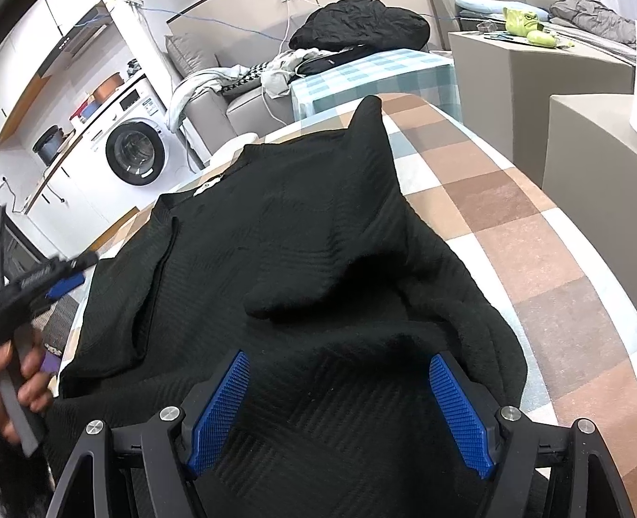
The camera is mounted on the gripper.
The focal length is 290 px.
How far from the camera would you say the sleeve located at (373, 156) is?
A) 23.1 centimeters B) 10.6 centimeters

A

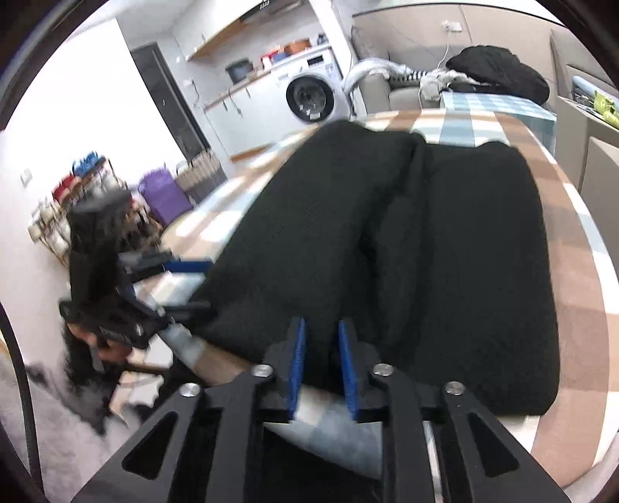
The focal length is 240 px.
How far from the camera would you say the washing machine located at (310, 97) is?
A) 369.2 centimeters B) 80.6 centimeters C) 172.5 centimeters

C

